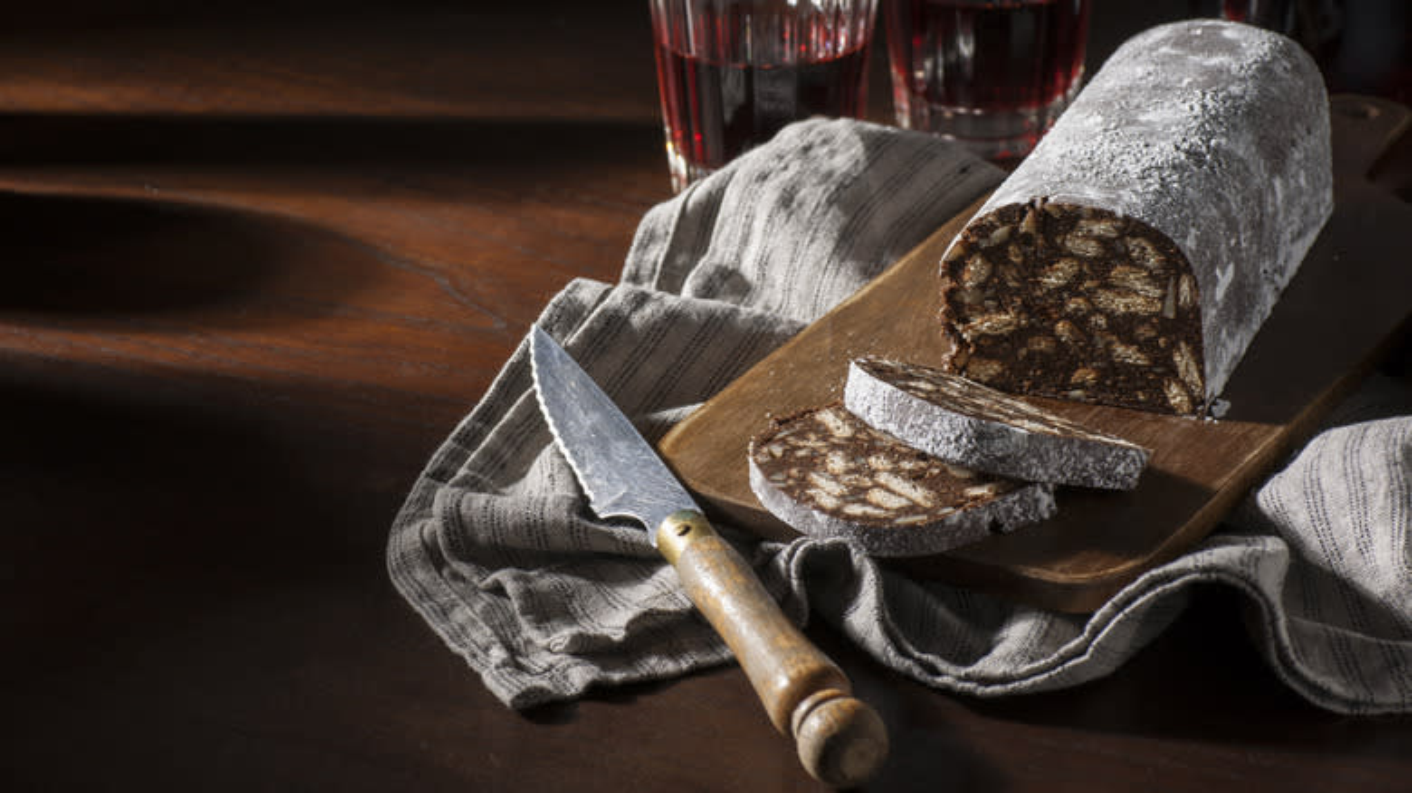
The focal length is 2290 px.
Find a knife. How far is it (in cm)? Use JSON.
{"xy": [708, 573], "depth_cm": 72.1}
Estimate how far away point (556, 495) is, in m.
0.799
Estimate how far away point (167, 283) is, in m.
0.979
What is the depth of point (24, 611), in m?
0.769
